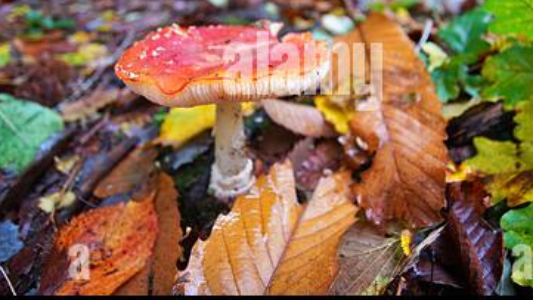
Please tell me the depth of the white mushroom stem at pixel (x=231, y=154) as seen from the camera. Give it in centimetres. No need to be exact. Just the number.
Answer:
35
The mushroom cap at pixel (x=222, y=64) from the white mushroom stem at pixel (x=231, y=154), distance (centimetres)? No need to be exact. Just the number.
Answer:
7
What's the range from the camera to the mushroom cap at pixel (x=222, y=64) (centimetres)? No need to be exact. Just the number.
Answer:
30
